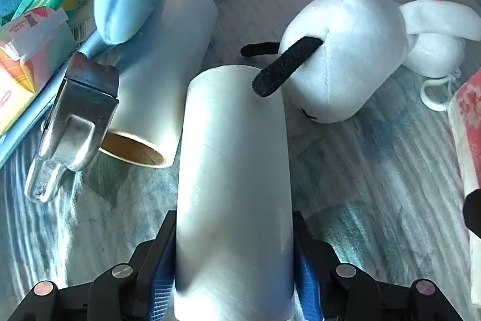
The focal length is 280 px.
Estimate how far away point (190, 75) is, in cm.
12.4
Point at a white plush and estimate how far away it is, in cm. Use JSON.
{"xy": [370, 35], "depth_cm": 9.3}
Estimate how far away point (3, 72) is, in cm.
9.3
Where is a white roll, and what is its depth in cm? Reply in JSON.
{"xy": [234, 237], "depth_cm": 8.2}
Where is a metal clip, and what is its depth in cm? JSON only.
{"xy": [77, 124], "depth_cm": 8.2}
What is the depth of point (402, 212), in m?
0.119
